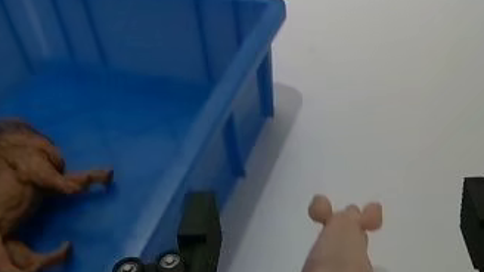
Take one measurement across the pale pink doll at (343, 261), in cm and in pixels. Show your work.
Real span ≈ 2.6 cm
Endpoints: (306, 259), (372, 264)
Span in the image = √((372 − 306)² + (264 − 259)²) = 66 px
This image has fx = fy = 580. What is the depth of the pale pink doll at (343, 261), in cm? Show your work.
Depth = focal length × real span ÷ span in the image = 580 × 2.6 ÷ 66 = 22.8 cm
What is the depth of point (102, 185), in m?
0.302
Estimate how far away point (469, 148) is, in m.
0.328
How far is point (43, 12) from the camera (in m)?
0.357
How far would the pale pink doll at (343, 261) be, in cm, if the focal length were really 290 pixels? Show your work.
Depth = focal length × real span ÷ span in the image = 290 × 2.6 ÷ 66 = 11.4 cm
